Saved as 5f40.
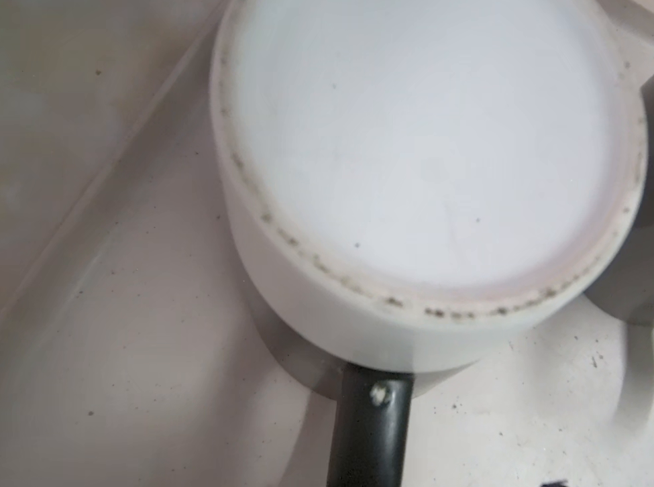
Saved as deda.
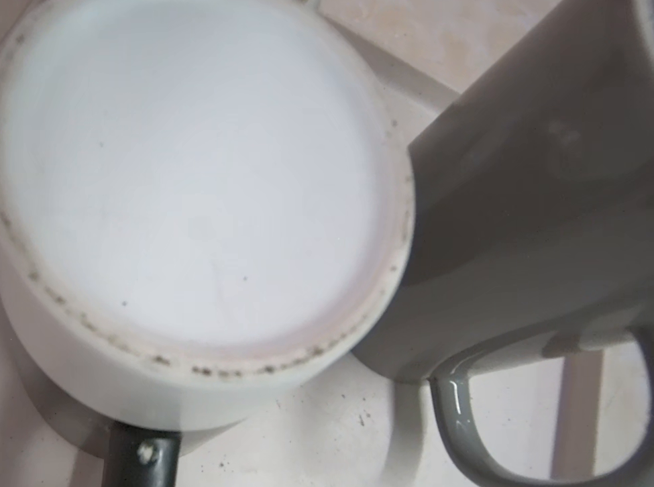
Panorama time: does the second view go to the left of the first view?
No
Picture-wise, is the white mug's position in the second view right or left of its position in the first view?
Left
